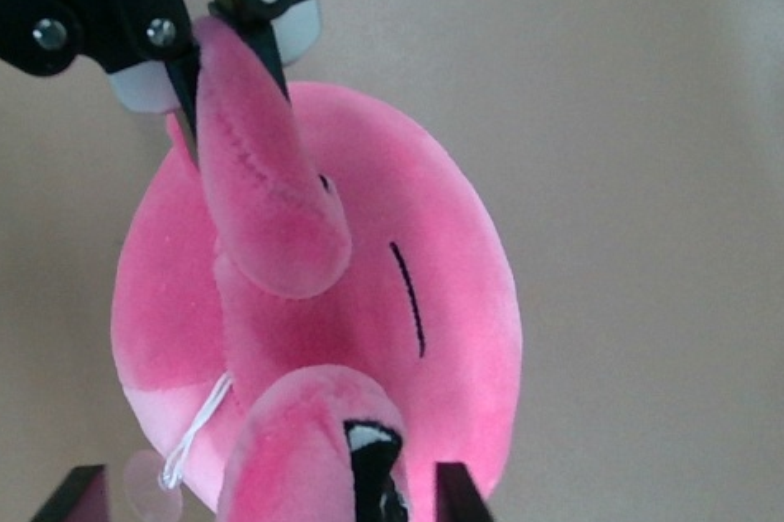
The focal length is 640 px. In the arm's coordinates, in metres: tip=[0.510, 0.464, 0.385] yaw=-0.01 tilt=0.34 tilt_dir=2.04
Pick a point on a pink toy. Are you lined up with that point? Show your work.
Pink toy: pixel (441, 279)
Going straight down, the gripper lands at: (270, 481)
Offset right in the picture ~ 0.047 m
Offset up in the picture ~ 0.053 m
Picture right, in the arm's axes = (cos(yaw), sin(yaw)) = (cos(-0.01), sin(-0.01)) = (1.000, -0.010)
Picture up, in the arm's axes = (-sin(yaw), cos(yaw)) = (0.010, 1.000)
Move = offset right * picture right + offset up * picture up = 0.047 * (1.000, -0.010) + 0.053 * (0.010, 1.000) = (0.048, 0.053) m
New position = tip + move = (0.510, 0.464) + (0.048, 0.053) = (0.558, 0.517) m
Distance to move = sqrt(0.048**2 + 0.053**2) = 0.072 m
Lined up (within 0.02 m)? 0.072 >= 0.02, so no
